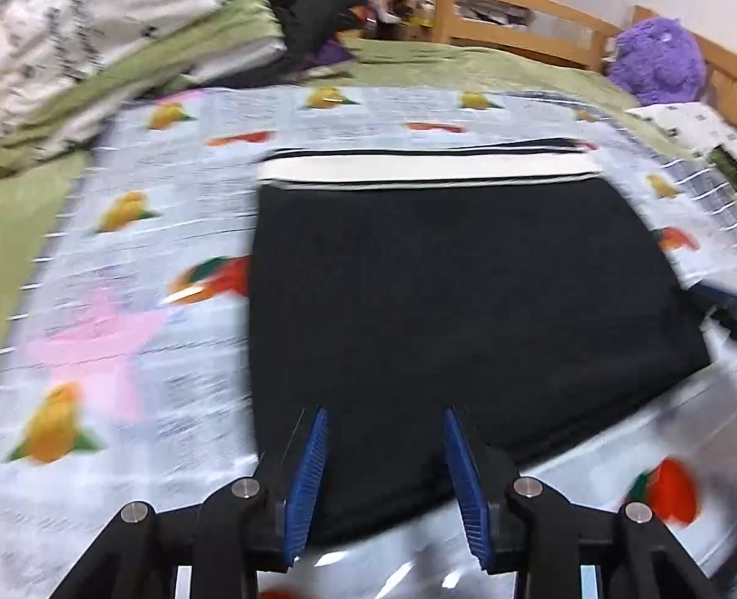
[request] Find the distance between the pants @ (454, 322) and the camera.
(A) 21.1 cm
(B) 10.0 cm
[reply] A
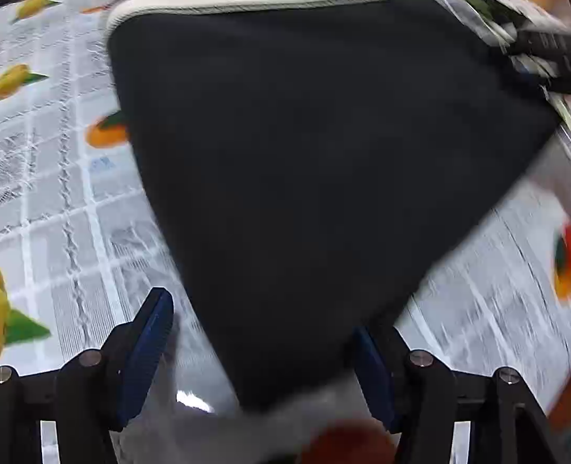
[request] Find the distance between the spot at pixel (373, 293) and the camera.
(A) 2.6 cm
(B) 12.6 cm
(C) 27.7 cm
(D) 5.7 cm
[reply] B
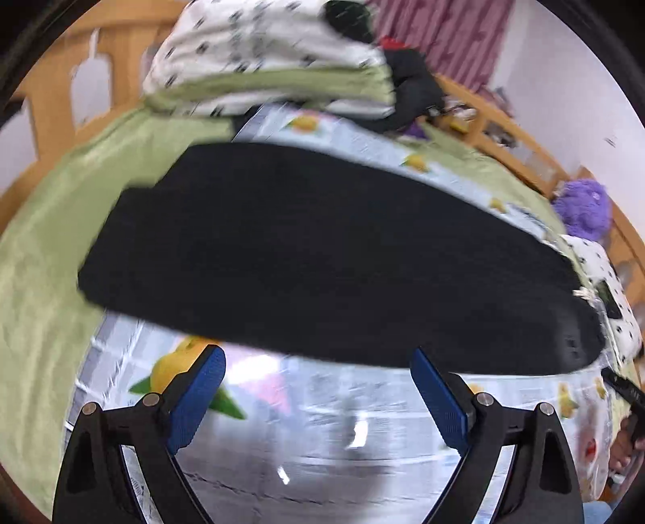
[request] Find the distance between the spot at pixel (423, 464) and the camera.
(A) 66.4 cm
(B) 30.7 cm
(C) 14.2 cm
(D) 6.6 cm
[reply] C
